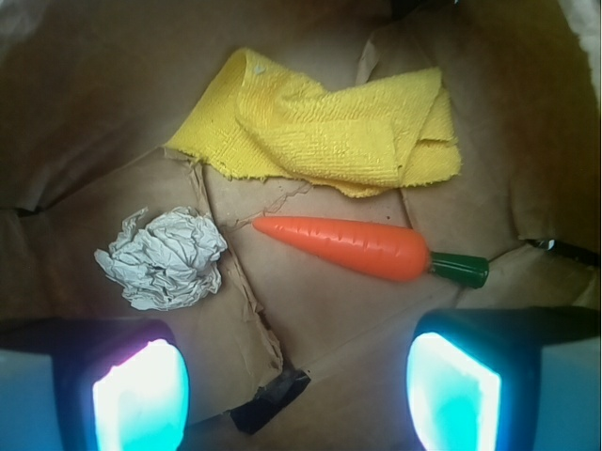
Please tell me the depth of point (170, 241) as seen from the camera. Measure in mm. ~151 mm.
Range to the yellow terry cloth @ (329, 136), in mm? ~153 mm.
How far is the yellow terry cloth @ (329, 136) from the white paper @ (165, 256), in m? ~0.099 m.
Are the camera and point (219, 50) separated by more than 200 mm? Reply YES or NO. NO.
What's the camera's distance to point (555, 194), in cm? ~14.6 cm.
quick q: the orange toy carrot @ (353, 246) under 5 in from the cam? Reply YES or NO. NO.
